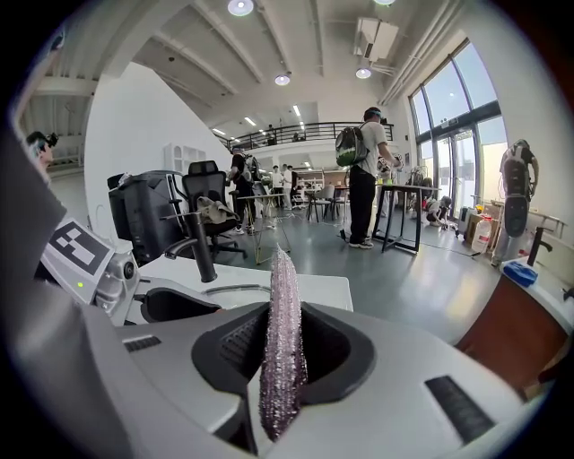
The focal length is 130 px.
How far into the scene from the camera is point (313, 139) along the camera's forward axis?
487.2 cm

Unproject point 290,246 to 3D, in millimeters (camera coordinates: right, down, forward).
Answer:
(16, 175, 1702)

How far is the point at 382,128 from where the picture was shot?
101.2 cm

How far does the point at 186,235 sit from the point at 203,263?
1045 mm

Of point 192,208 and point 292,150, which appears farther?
point 292,150

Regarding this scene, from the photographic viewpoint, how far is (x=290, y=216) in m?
3.45

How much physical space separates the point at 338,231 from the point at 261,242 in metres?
1.25

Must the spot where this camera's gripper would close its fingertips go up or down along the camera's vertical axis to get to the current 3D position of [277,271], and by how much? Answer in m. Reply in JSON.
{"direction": "up", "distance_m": 0.023}

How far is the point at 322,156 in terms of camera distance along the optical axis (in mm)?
5197

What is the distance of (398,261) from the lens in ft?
3.81

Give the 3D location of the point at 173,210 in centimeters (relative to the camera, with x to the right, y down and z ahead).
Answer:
(-120.7, -23.2, 115.3)

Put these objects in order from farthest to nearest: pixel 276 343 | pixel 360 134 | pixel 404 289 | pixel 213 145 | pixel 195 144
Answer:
1. pixel 213 145
2. pixel 195 144
3. pixel 360 134
4. pixel 404 289
5. pixel 276 343

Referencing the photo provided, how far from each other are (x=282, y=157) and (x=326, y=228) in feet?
14.65

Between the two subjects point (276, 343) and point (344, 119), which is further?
point (344, 119)

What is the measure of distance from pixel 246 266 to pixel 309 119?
6.33 m

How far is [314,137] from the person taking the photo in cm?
500.4

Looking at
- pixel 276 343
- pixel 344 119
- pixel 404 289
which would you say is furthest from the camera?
pixel 344 119

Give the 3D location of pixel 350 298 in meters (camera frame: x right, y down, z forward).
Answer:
(0.119, 0.128, 0.235)

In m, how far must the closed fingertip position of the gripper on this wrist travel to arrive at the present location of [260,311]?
0.03

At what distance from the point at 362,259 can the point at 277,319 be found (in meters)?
1.46

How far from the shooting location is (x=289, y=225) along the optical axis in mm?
2632

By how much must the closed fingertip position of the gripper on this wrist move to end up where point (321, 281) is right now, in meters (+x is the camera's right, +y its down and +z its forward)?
(0.081, 0.057, 0.185)

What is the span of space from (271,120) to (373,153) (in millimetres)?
5832

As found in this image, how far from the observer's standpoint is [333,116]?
175.53 inches

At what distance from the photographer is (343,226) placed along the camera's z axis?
7.710 feet

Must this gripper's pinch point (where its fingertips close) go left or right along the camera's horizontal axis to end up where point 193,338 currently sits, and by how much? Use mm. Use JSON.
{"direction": "left", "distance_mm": 39}

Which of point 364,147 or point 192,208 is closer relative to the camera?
point 364,147
